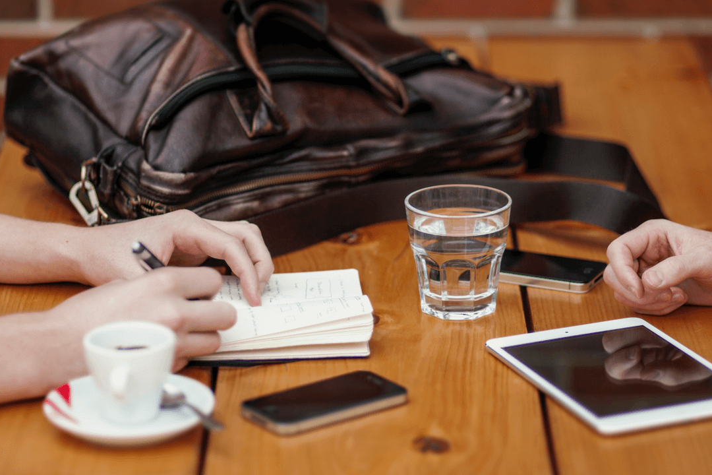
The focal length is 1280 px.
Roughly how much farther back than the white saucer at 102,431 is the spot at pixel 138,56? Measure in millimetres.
402 millimeters.
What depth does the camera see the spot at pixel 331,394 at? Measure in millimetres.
895 millimeters.
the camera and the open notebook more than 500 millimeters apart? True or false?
True.
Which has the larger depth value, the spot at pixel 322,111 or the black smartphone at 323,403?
The spot at pixel 322,111.
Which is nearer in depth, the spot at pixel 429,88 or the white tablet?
The white tablet.
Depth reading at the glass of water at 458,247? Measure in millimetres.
1009 millimeters.
